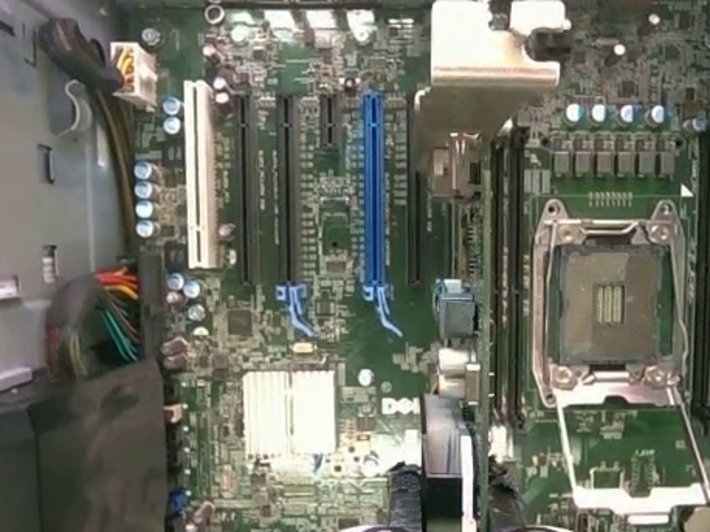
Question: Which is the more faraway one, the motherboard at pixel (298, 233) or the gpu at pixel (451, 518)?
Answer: the motherboard

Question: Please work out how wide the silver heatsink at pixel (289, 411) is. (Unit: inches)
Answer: 1.7 inches

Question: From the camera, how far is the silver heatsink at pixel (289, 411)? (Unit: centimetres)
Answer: 29.6 centimetres

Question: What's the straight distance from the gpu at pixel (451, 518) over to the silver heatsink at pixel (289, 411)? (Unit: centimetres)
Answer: 17.9 centimetres

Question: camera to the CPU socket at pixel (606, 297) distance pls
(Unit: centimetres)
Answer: 30.1 centimetres

